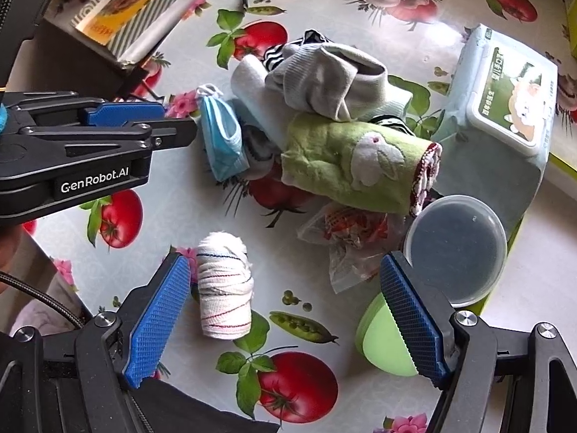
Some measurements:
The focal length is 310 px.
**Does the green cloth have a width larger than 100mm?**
no

